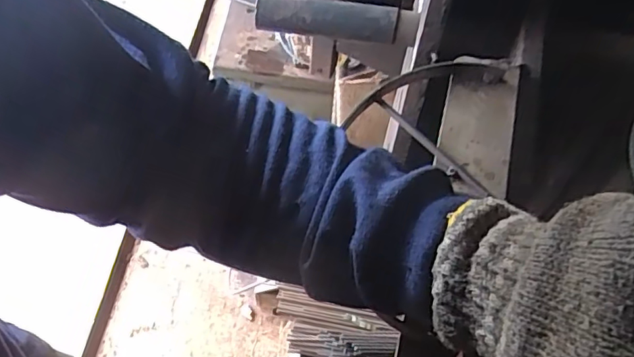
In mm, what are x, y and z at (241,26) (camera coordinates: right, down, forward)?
(-171, -327, 1176)

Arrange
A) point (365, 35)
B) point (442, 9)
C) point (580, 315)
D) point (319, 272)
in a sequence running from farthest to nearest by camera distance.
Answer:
point (365, 35) → point (442, 9) → point (319, 272) → point (580, 315)

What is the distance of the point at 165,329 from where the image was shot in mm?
1271

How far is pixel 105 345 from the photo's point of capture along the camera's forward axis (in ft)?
4.026

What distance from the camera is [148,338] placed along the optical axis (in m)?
1.255

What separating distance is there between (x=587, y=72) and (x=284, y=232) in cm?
43.0

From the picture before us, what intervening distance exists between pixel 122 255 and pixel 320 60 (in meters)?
0.745

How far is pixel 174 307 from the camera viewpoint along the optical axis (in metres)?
1.308

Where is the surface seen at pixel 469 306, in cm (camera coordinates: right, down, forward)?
(6.0, 5.2, 21.3)

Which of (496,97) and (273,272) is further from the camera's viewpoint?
(496,97)

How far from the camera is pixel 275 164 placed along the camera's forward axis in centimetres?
27.5

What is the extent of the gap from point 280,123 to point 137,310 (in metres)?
1.162

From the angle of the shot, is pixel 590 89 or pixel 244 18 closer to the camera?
pixel 590 89

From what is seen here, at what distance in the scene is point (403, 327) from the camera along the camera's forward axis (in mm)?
296

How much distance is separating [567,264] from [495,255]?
0.032 m

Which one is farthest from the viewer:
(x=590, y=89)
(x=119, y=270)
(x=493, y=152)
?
(x=119, y=270)

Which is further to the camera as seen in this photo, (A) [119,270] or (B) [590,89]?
(A) [119,270]

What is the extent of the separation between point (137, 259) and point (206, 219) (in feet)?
3.856

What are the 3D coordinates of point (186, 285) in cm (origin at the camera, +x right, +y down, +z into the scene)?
(-35.3, 28.6, 134.3)

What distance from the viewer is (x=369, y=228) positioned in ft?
0.779

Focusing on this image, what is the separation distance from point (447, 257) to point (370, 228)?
3.5cm

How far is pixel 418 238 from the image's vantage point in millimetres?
232

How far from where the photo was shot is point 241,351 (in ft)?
4.081
